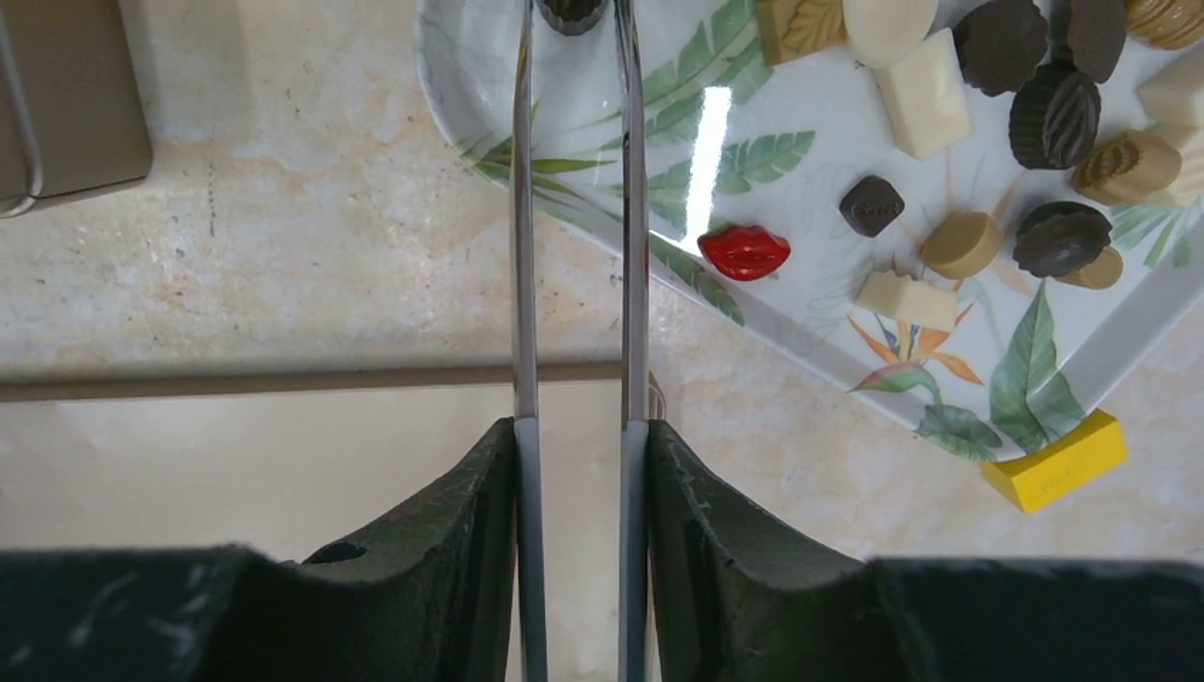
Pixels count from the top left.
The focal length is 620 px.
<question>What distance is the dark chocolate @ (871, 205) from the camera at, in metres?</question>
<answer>0.223 m</answer>
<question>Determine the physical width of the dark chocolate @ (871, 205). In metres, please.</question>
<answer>0.020 m</answer>
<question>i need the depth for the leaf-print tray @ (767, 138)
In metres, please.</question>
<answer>0.215 m</answer>
